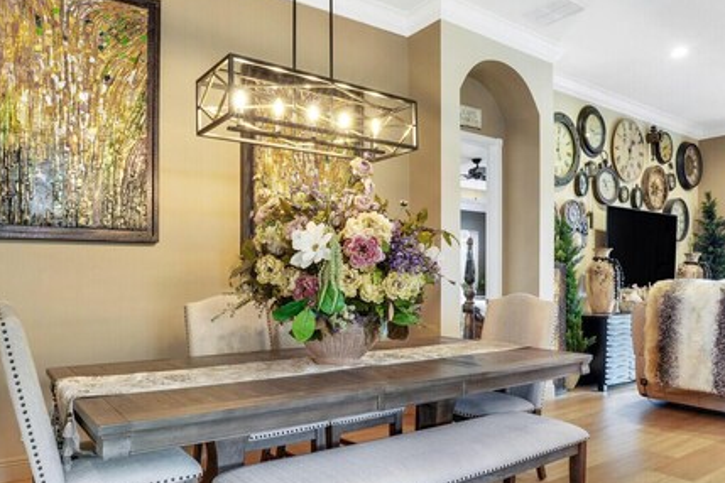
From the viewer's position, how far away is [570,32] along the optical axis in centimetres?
497

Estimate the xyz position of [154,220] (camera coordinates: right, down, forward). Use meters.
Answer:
(-1.22, -0.13, 3.09)

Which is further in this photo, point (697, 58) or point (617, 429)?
point (697, 58)

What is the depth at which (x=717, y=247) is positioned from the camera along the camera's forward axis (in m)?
7.70

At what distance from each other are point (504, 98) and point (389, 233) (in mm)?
3482

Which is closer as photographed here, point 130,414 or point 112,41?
point 130,414

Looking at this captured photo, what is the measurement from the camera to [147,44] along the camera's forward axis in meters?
3.15

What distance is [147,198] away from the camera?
3.06 meters

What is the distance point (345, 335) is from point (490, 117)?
3.60m

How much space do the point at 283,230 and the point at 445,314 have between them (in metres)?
2.44

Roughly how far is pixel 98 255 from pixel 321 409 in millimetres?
1855

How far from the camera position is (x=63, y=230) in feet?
9.04

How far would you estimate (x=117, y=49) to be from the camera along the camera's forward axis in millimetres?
3020

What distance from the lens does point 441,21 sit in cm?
431

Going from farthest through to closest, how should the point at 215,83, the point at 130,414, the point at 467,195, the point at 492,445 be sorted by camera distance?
the point at 467,195
the point at 215,83
the point at 492,445
the point at 130,414

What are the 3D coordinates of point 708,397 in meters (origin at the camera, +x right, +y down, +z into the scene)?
(2.62, 1.21, 4.46)

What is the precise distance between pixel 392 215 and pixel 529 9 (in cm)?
183

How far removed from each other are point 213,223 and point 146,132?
0.67 metres

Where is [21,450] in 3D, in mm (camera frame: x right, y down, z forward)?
(-1814, 1107, 2611)

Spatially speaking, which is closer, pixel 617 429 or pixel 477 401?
pixel 477 401

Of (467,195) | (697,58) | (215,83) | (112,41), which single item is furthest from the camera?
(467,195)

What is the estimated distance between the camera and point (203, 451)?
8.18 ft

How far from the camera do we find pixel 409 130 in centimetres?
292
